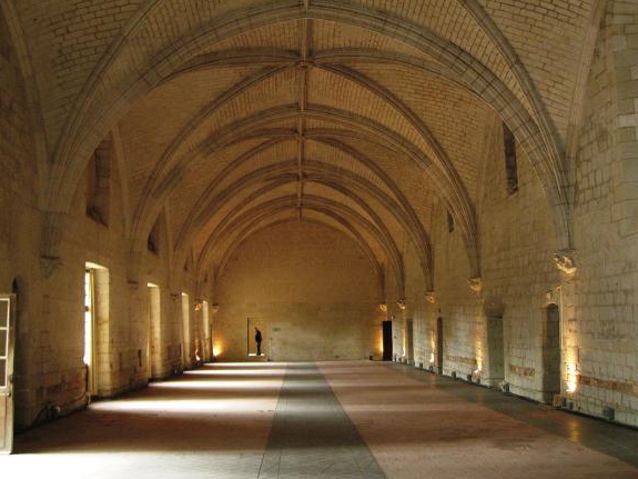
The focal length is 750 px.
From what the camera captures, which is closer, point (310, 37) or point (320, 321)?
point (310, 37)

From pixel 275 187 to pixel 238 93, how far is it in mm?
9450

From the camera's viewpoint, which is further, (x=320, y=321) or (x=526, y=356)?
(x=320, y=321)

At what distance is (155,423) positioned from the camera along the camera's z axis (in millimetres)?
9985

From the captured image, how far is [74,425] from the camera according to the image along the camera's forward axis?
394 inches

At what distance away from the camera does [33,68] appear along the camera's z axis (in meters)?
9.79

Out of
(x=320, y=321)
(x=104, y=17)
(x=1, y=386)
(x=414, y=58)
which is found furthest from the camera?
(x=320, y=321)

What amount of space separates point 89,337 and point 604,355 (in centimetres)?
869

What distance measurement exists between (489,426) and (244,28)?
6.50m

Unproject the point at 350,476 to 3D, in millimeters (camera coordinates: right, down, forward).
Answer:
(262, 1993, 6372)

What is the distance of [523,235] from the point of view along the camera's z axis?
42.1 feet

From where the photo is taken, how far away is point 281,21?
439 inches

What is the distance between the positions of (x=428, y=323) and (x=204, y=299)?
1014 cm

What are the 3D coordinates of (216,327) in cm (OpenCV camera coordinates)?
(-420, 361, 3102)

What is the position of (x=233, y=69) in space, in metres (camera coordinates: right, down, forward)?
(-1.55, -3.08, 13.65)

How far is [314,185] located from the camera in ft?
81.4

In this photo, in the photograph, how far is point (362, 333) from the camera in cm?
3100

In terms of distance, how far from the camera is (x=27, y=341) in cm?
968

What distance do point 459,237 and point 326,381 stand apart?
4621mm

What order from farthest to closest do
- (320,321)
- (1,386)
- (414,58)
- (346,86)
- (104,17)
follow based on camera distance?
(320,321)
(346,86)
(414,58)
(104,17)
(1,386)

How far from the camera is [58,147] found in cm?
1050

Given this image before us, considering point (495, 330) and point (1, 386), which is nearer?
point (1, 386)

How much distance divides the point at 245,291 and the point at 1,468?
79.6ft
